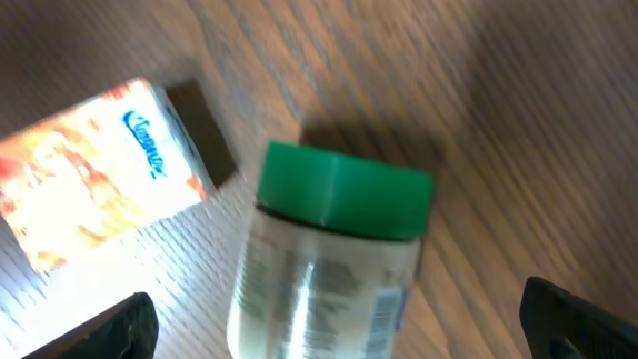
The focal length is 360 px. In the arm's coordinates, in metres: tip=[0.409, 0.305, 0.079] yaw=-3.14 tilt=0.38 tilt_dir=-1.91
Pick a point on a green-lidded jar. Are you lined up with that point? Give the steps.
Green-lidded jar: pixel (334, 198)
Going straight down, the gripper lands at: (321, 289)
Offset right in the picture ≈ 0.005 m
Offset up in the picture ≈ 0.029 m
Picture right, in the arm's axes = (cos(yaw), sin(yaw)) = (cos(-3.14), sin(-3.14)) = (-1.000, -0.002)
Picture up, in the arm's axes = (-sin(yaw), cos(yaw)) = (0.002, -1.000)
Move = offset right × picture right + offset up × picture up = 0.005 × (-1.000, -0.002) + 0.029 × (0.002, -1.000) = (-0.005, -0.029) m
New position = tip + move = (0.409, 0.305) + (-0.005, -0.029) = (0.404, 0.276) m
Length of the move = √((-0.005)² + (-0.029)²) = 0.029 m
Lined up (within 0.02 m)? 0.029 ≥ 0.02, so no
